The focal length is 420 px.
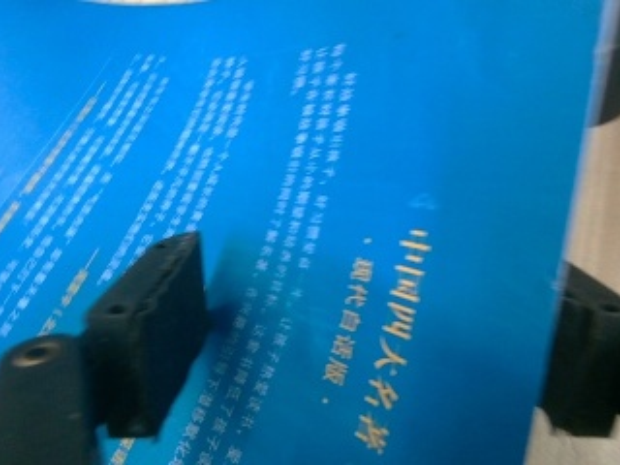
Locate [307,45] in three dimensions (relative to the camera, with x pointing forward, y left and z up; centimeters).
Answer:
(12.1, 0.1, 5.4)

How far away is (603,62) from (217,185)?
0.299ft

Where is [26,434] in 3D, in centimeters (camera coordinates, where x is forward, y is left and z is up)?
(4.4, 3.0, -2.2)

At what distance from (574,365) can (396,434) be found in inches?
1.37

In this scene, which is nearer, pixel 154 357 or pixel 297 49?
pixel 154 357

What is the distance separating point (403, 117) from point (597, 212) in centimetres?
8.2

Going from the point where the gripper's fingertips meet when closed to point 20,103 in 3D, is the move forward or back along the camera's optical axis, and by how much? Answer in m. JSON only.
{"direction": "forward", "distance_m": 0.038}

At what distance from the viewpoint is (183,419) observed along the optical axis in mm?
94

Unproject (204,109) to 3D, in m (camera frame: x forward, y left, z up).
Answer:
(0.128, 0.032, 0.038)

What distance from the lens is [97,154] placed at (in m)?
0.134

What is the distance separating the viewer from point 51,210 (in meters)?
0.129

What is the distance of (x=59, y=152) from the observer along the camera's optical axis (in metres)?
0.138

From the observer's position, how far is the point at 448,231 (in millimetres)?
88

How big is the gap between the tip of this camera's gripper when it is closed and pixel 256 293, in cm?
2.5

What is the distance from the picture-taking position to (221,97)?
127mm

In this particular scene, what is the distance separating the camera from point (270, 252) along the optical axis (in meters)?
0.104

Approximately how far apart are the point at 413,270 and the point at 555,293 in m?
0.028

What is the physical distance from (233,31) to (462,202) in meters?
0.094

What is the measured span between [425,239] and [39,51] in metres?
0.165

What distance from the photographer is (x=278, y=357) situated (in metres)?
0.095

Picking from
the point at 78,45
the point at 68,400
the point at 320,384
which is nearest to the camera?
the point at 68,400

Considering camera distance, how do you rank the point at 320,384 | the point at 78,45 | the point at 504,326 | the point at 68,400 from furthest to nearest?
the point at 78,45 > the point at 320,384 > the point at 504,326 > the point at 68,400

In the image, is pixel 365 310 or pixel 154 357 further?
pixel 365 310

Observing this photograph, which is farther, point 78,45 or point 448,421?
point 78,45

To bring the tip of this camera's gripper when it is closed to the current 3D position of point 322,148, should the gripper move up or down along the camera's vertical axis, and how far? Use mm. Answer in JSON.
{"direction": "up", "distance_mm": 29}

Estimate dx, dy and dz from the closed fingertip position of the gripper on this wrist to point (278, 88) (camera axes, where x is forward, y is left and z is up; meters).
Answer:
(0.007, 0.017, 0.049)

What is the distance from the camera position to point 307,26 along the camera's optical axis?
123 millimetres
